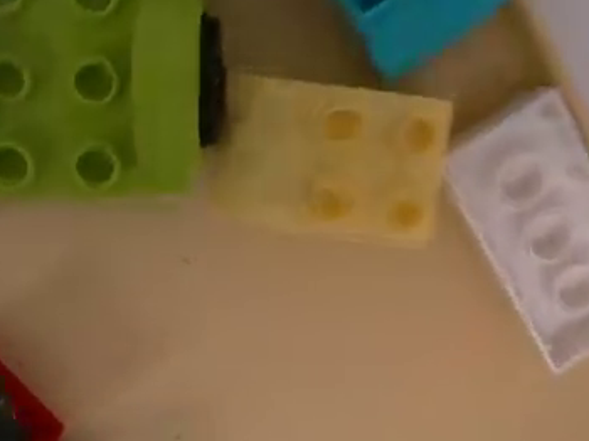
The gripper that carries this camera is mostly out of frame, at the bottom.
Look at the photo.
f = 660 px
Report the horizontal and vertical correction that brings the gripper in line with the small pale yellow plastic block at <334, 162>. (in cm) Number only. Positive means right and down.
[0.0, -1.7]
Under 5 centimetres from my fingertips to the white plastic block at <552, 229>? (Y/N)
N
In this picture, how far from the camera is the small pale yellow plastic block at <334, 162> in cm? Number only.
13.5
